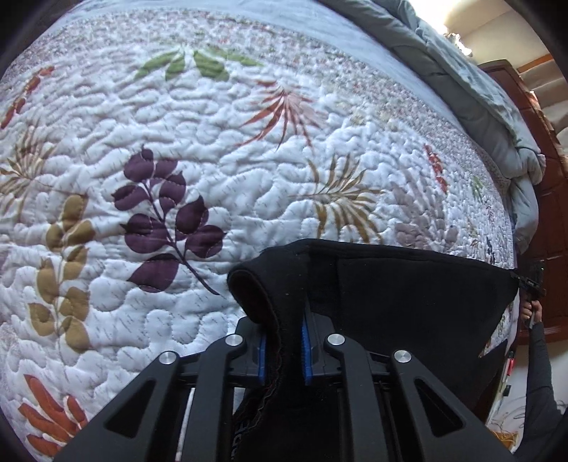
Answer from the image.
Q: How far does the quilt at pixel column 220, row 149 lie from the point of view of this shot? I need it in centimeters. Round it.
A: About 14 centimeters
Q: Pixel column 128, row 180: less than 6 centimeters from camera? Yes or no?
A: No
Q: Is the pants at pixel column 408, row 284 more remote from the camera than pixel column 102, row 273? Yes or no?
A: Yes
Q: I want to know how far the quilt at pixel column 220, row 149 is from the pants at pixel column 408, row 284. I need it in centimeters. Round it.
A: About 19 centimeters
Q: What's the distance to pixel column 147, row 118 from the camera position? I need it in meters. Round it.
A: About 0.11 meters
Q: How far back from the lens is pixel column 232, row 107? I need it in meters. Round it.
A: About 0.15 meters
